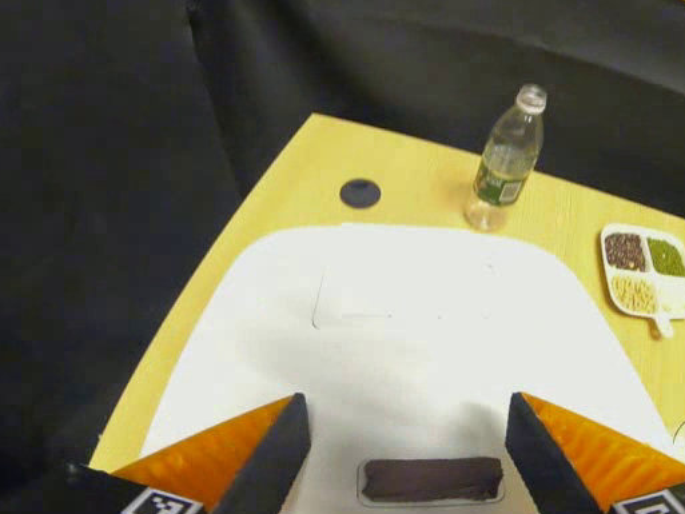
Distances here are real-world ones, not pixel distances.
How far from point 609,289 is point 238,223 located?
1.506ft

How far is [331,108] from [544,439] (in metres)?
0.676

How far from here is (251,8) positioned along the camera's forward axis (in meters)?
0.553

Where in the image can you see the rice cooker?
(401, 345)

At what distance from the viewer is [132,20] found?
476 millimetres

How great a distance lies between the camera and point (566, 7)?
408mm

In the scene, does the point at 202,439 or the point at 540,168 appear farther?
the point at 540,168

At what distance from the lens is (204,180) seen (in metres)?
0.799

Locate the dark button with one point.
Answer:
(430, 481)

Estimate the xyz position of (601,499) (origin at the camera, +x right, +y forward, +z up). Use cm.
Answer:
(5.7, 7.3, -6.9)

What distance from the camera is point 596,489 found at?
78 mm

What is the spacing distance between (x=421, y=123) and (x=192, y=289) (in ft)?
1.494

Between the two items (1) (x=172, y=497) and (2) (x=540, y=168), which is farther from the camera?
(2) (x=540, y=168)

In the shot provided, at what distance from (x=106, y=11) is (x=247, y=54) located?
267 mm

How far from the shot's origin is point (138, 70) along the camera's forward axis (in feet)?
1.776

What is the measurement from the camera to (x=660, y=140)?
512mm

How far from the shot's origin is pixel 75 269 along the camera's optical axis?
2.132ft

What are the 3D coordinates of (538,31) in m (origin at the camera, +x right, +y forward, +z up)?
(0.251, 0.453, 0.346)

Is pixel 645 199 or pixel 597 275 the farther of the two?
pixel 645 199
